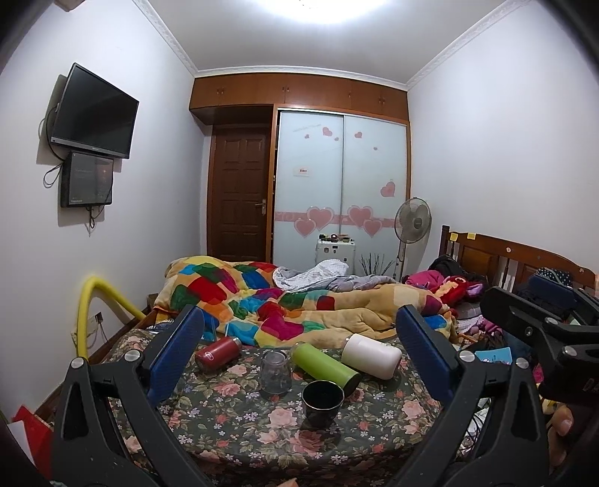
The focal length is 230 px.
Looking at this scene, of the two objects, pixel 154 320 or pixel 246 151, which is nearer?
pixel 154 320

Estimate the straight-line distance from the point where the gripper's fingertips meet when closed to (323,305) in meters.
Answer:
0.913

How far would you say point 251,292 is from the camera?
113.0cm

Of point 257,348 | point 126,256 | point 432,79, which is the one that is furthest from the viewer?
point 432,79

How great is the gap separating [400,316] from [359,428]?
0.386 meters

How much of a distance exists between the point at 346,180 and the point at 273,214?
0.841m

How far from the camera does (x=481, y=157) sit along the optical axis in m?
1.172

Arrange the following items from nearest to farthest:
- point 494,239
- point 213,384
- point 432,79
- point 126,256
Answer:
point 213,384 → point 494,239 → point 126,256 → point 432,79

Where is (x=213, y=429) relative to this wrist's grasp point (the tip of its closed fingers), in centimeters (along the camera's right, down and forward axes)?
(-16.1, 31.6, 16.8)

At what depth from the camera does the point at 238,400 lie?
385 mm

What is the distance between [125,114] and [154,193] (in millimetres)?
828

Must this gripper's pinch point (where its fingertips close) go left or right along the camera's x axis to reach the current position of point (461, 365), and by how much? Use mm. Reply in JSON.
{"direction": "right", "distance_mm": 59}

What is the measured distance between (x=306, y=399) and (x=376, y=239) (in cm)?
226.6

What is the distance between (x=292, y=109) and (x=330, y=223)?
1.295 meters

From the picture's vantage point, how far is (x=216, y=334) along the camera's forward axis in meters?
0.748

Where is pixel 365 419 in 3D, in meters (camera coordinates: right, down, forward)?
(0.127, 0.350, 0.338)

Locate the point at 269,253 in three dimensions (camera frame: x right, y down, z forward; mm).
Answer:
(-320, 131, 2404)

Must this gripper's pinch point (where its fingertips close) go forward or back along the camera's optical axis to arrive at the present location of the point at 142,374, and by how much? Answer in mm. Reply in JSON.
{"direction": "back", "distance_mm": 71}

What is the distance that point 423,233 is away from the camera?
1.936 metres

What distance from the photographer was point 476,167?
124.2 centimetres

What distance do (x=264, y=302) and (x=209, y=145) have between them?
2596 mm

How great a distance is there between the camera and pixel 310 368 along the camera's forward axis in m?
0.458

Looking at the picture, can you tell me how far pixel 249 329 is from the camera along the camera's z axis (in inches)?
31.35

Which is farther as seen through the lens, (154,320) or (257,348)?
(154,320)

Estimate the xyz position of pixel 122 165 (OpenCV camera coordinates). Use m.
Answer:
(-1.250, -0.532, 1.194)

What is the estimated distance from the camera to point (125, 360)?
59 mm
